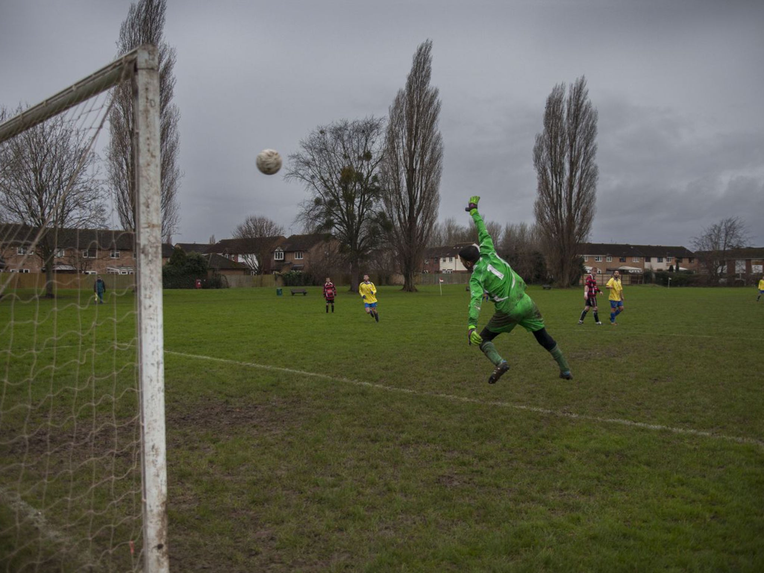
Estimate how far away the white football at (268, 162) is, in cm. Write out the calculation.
Edge pixels: (255, 162), (282, 162)
Actual size ≈ 21.7 cm
Size in pixels = 282 - 255 = 27 px
Focal length ≈ 550 px
Distance = focal length · actual size / size in pixels = 550 · 21.7 / 27 = 442.0 cm
